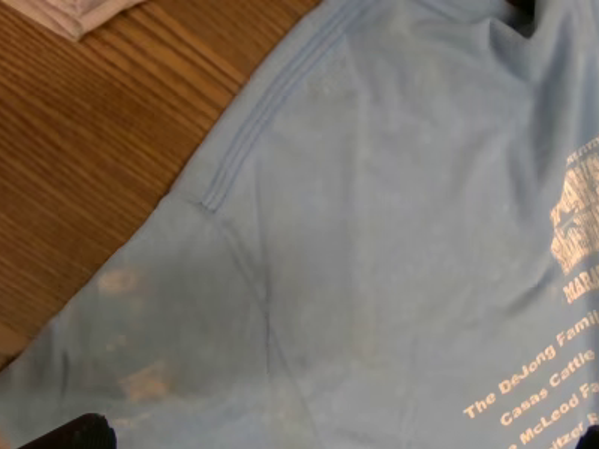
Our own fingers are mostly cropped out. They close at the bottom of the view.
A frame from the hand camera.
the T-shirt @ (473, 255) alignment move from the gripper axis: 7cm right / 4cm down
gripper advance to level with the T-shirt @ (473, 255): 19cm
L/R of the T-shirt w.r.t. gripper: right
